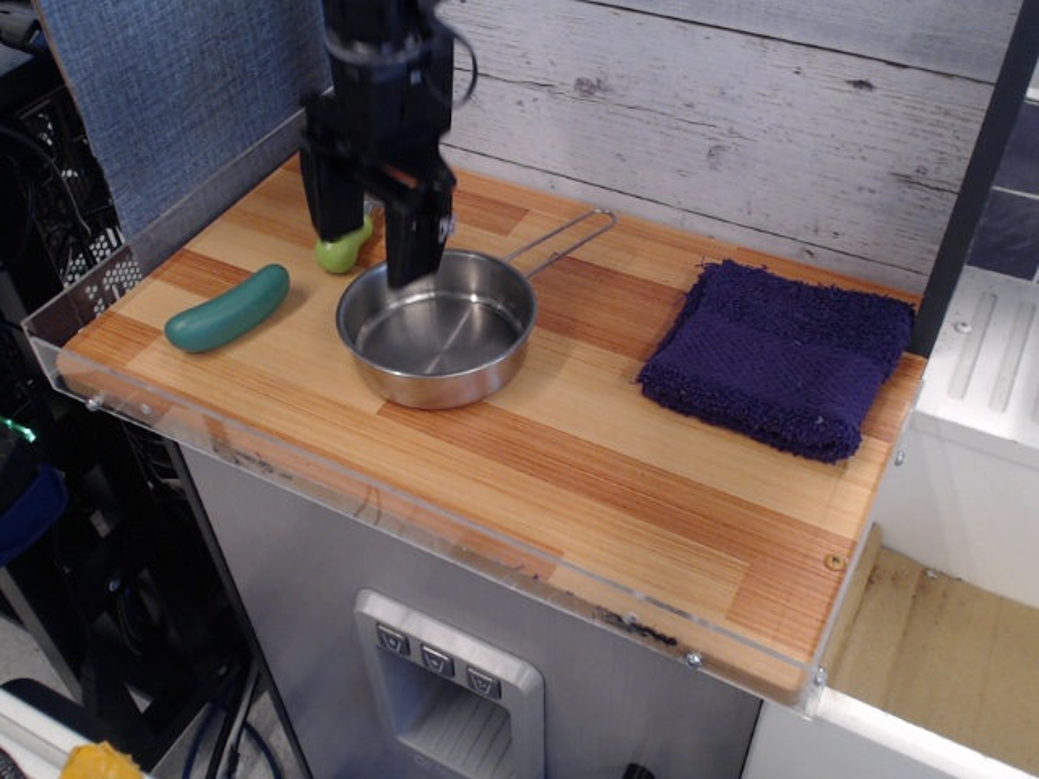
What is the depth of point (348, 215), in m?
0.494
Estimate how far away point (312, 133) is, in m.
0.466
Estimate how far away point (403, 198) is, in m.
0.429
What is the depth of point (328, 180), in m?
0.473
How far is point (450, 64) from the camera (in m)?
0.434
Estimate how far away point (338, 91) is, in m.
0.429
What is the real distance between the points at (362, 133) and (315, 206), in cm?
6.2
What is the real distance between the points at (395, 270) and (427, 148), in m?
0.056
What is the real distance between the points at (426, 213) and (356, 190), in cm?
7.5
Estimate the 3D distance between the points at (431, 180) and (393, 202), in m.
0.023
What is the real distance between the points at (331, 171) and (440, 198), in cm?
7.6
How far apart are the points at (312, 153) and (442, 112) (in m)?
0.065
